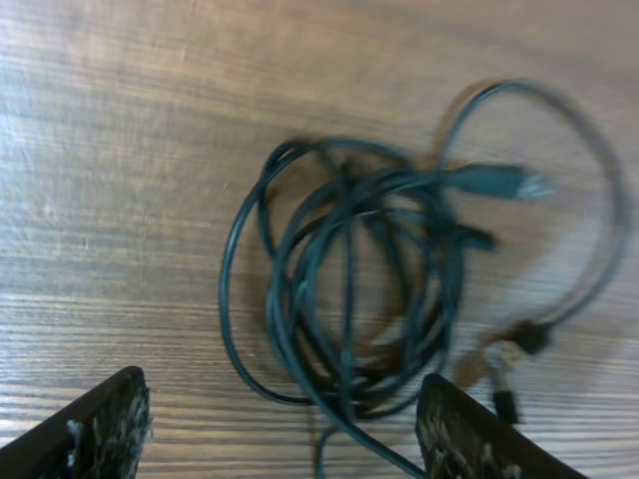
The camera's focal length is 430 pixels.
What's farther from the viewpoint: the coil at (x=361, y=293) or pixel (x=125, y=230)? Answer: the coil at (x=361, y=293)
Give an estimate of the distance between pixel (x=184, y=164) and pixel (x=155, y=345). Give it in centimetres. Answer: roughly 7.7 cm
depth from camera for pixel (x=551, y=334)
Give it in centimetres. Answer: roughly 24.8 cm
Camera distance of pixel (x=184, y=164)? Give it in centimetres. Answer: roughly 16.9 cm
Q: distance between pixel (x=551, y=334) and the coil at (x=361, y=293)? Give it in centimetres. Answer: roughly 12.1 cm
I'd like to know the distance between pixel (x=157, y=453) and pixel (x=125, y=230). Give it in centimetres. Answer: roughly 10.0 cm
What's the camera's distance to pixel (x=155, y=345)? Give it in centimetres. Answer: roughly 17.7 cm
